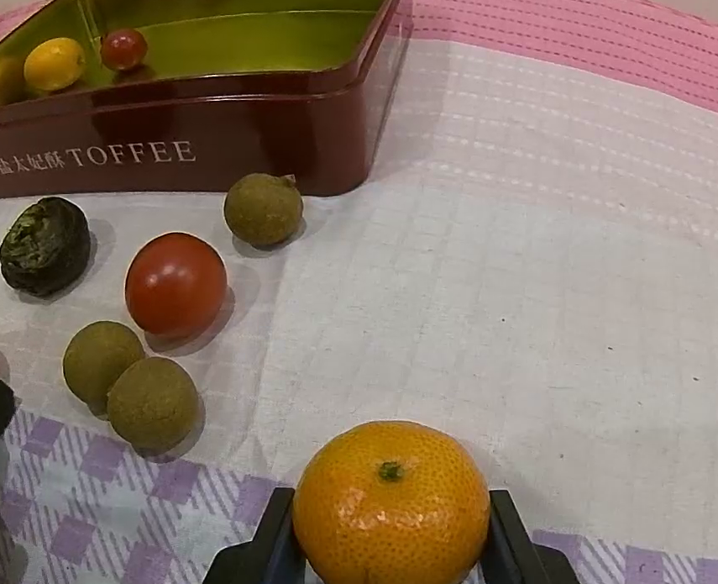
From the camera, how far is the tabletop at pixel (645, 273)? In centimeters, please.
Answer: 16.3 centimetres
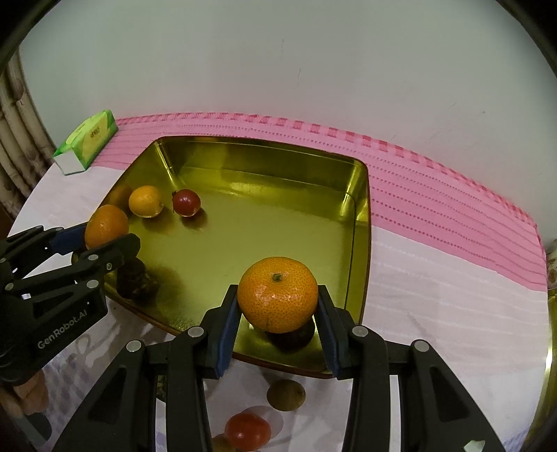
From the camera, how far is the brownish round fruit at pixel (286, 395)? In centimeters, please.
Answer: 10.9 centimetres
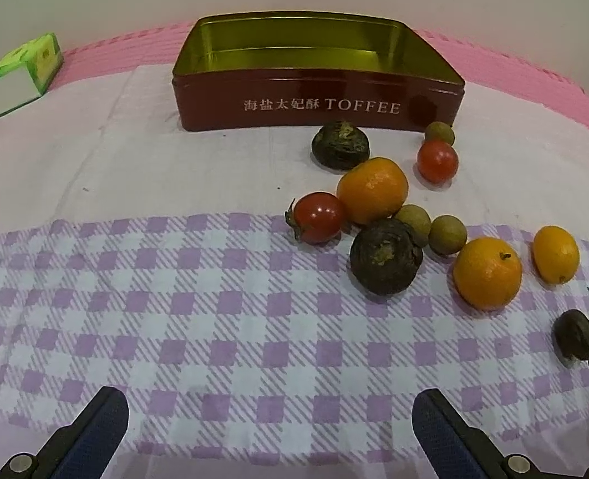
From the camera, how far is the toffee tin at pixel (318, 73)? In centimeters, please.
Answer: 22.7 centimetres
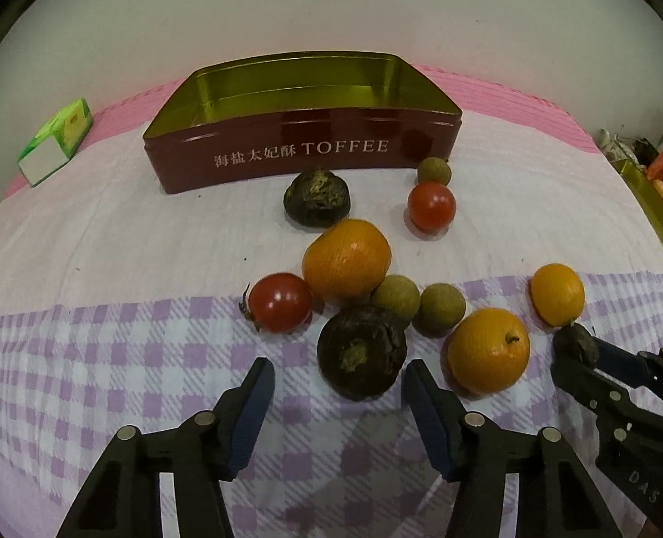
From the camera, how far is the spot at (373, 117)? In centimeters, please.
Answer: 16.4 centimetres
